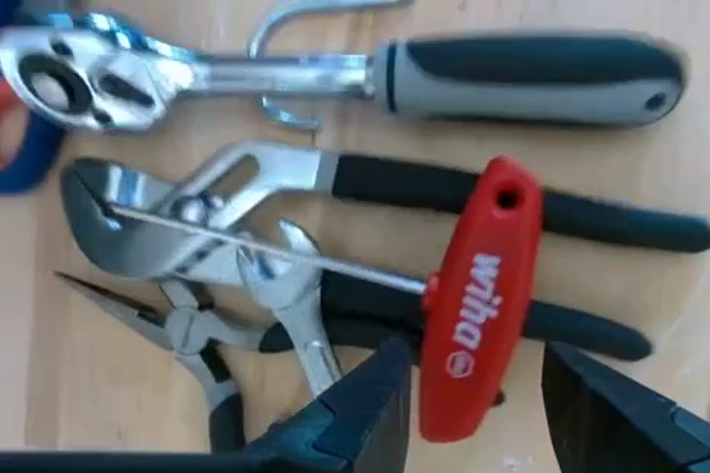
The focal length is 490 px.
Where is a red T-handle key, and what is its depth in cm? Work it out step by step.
Pixel: (470, 306)
Opposite edges: (441, 442), (511, 160)
Span in pixels = sqrt((511 - 441)^2 + (442 - 160)^2) = 291 px
True span: about 7.8 cm
Distance from the camera = focal length * true span / span in pixels = 490 * 7.8 / 291 = 13.1 cm
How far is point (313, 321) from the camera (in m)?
0.149
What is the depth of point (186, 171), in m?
0.165
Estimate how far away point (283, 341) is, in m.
0.153
